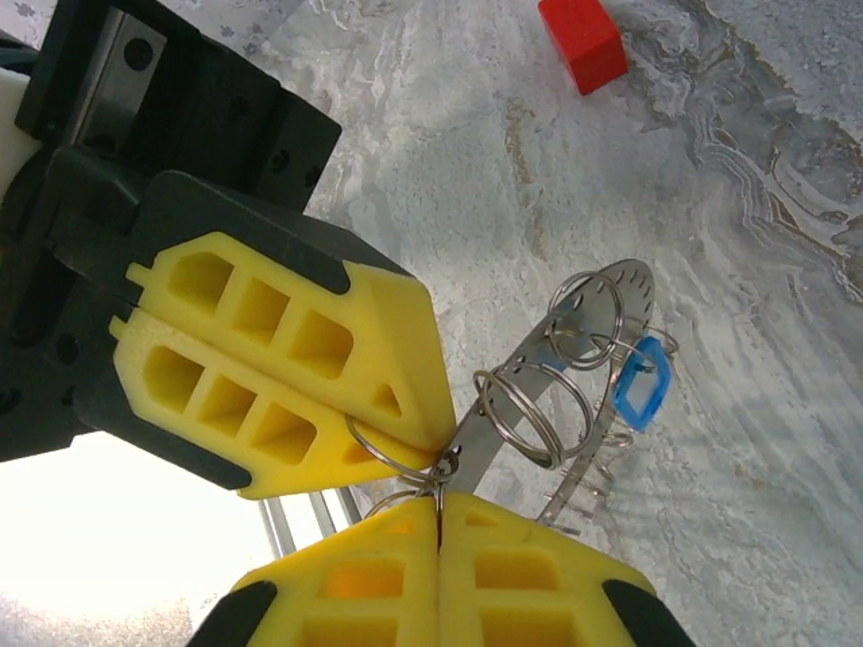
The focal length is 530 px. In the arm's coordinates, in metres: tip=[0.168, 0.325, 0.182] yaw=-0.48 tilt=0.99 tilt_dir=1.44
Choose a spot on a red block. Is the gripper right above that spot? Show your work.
Red block: at (585, 37)
Where the gripper would land: (619, 555)
Error right in the image ≈ 0.035 m, after correcting for the viewing angle (in raw pixels, the point is left of the landing spot)
Error up in the image ≈ 0.263 m
Image right, in the arm's axes = (cos(yaw), sin(yaw)) = (cos(-0.48), sin(-0.48)) = (0.887, -0.462)
Image up, in the arm's axes = (-sin(yaw), cos(yaw)) = (0.462, 0.887)
Move = error right × image right + error up × image up = 0.035 × (0.887, -0.462) + 0.263 × (0.462, 0.887) = (0.153, 0.217) m
Goal = tip + move = (0.168, 0.325) + (0.153, 0.217) = (0.321, 0.542) m
Distance to move = √(0.153² + 0.217²) = 0.266 m
Lined up (within 0.02 m)? 0.266 ≥ 0.02, so no
